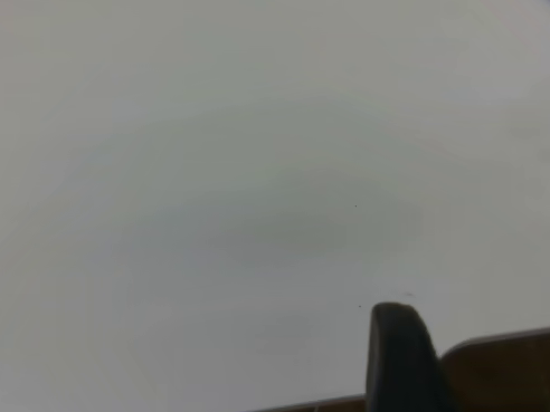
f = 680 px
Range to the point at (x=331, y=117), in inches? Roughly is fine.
Around 21 in.
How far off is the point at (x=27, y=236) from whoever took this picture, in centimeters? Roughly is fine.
51 cm or so.
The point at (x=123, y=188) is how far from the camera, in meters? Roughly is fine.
Maybe 0.52 m.
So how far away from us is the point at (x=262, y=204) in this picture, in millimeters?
The point at (x=262, y=204) sits about 505 mm away.
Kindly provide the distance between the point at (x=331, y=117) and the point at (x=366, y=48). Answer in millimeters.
My estimate is 70 mm.
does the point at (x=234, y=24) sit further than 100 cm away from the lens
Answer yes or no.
no
